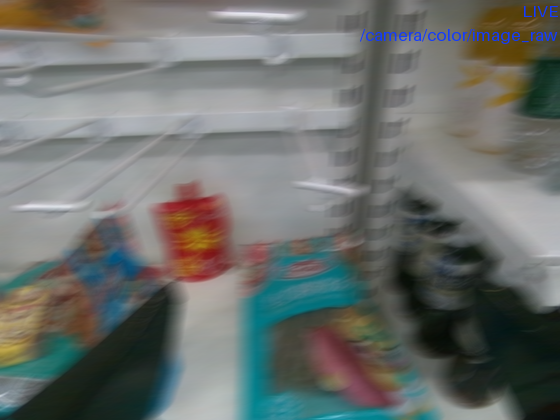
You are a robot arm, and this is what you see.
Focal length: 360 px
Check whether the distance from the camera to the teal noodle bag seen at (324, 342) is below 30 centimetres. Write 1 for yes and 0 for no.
0
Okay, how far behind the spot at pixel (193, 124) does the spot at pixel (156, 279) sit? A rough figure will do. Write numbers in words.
eleven centimetres
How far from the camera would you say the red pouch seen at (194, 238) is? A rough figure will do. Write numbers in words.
fifty-seven centimetres
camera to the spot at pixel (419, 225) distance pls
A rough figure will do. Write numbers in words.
fifty-six centimetres
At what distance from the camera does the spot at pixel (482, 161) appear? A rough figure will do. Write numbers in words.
forty-two centimetres
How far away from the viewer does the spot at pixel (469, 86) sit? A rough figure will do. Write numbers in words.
forty-seven centimetres
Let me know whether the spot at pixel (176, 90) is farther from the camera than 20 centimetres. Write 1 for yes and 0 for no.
1
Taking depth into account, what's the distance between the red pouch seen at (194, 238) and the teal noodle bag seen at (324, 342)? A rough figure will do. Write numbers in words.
twenty-seven centimetres
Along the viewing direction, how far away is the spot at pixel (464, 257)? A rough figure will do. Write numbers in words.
forty-four centimetres
